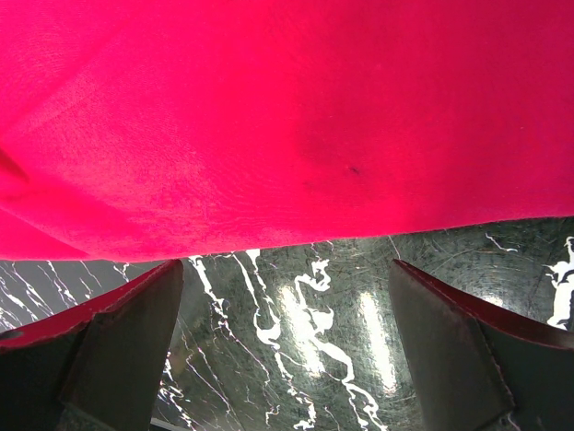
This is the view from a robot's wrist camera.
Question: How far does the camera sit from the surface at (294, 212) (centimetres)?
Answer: 16.8 cm

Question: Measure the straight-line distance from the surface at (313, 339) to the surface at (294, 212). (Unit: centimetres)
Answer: 9.6 cm

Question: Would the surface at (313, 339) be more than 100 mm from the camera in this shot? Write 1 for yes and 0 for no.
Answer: 1

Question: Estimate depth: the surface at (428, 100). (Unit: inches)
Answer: 4.8 in

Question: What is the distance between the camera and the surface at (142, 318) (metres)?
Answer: 0.107 m

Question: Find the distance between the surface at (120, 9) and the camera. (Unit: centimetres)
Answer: 14.9 cm

